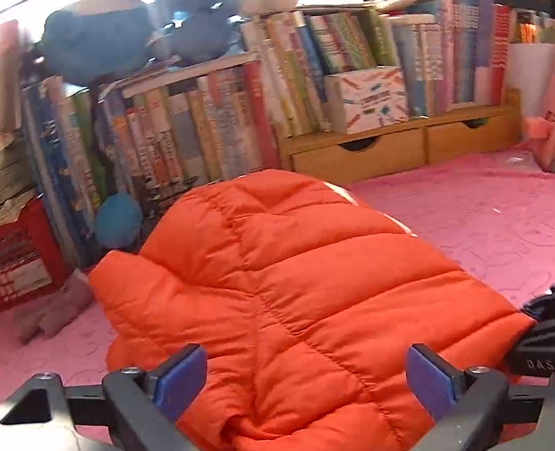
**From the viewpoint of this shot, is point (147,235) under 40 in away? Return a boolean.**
true

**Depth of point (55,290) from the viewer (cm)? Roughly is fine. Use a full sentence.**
Looking through the camera, point (55,290) is about 52 cm away.

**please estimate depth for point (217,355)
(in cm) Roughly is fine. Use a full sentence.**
Point (217,355) has a depth from the camera of 21 cm.

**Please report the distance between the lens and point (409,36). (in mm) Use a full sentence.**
In this image, the depth of point (409,36) is roughly 595 mm.

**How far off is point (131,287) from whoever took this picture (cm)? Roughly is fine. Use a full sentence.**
Point (131,287) sits 26 cm from the camera.

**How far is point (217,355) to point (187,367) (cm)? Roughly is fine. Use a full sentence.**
The distance from point (217,355) to point (187,367) is 10 cm.

